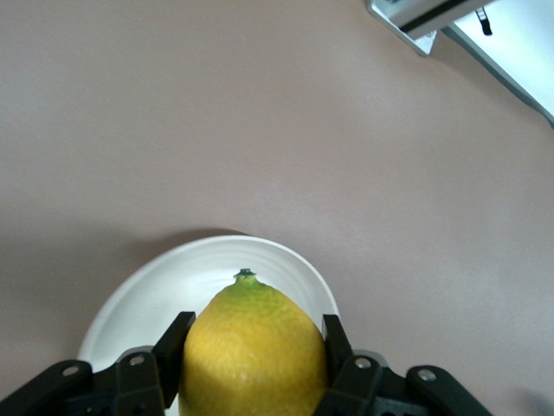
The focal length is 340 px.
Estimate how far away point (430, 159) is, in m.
0.349
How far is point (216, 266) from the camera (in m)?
0.250
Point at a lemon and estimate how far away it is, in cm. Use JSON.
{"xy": [254, 350], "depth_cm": 11.1}
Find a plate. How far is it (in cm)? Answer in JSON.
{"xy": [182, 279], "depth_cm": 24.1}
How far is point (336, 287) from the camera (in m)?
0.309
